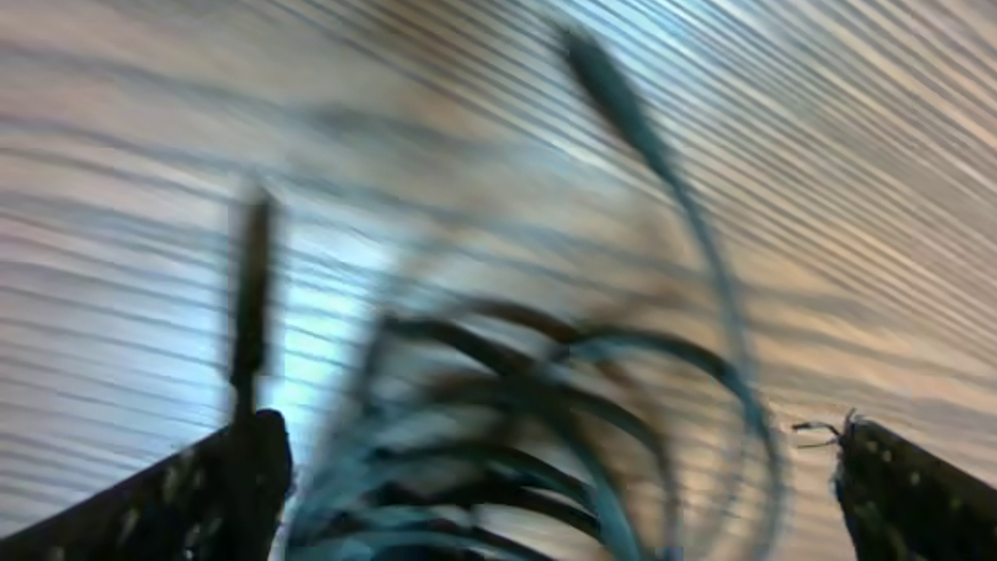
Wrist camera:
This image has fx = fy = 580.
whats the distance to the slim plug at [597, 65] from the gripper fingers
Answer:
The slim plug at [597, 65] sits 8.5cm from the gripper's fingertips.
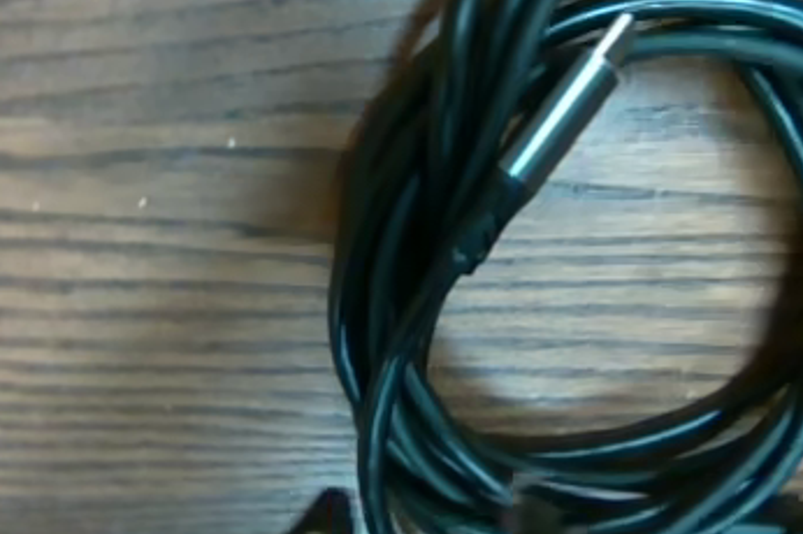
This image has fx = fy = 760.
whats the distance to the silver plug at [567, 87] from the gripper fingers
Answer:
The silver plug at [567, 87] sits 6.6cm from the gripper's fingertips.
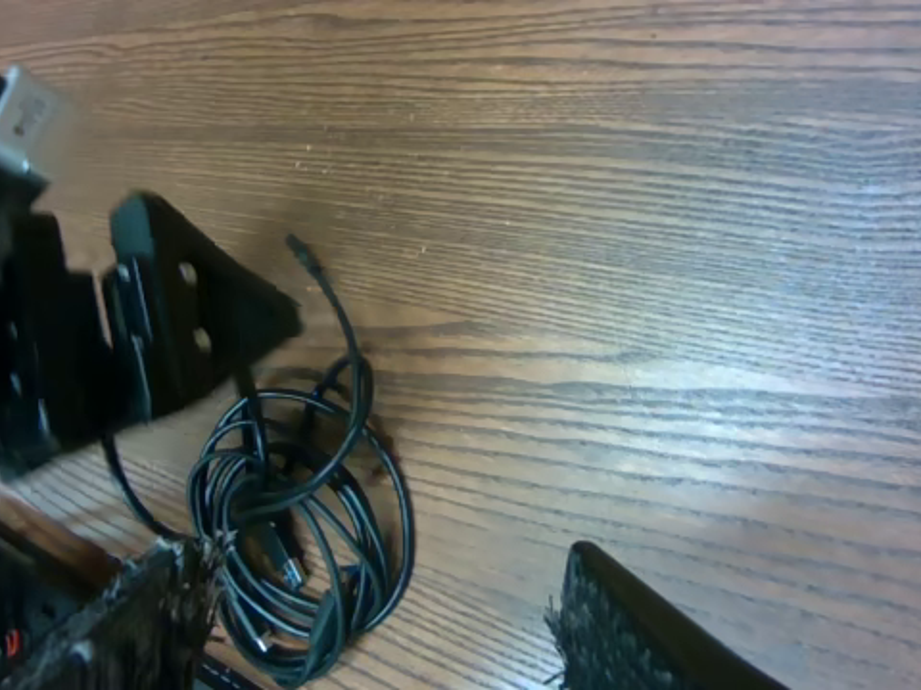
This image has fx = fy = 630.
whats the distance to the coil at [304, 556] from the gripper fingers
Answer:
The coil at [304, 556] sits 23.7cm from the gripper's fingertips.
